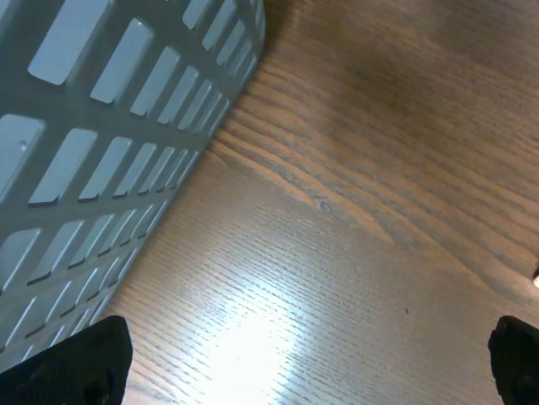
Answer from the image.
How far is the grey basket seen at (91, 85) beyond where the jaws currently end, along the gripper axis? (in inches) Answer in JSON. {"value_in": 1.4}
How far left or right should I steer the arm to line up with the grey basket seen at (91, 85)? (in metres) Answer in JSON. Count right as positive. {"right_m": -0.059}
